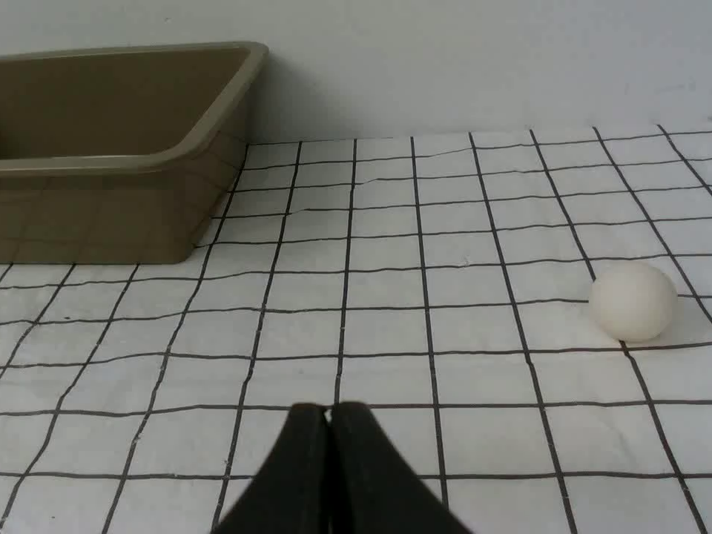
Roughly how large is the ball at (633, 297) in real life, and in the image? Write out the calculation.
True span ~ 4.2 cm
Endpoints: (633, 260), (633, 343)
Apparent span = 343 - 260 = 83 px
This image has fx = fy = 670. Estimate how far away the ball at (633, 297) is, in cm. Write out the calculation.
Depth = focal length * true span / apparent span = 670 * 4.2 / 83 = 33.9 cm
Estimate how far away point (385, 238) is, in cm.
45.7
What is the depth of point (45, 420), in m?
0.347
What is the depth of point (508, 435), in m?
0.305
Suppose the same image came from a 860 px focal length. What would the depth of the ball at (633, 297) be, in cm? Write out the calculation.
Depth = focal length * true span / apparent span = 860 * 4.2 / 83 = 43.5 cm
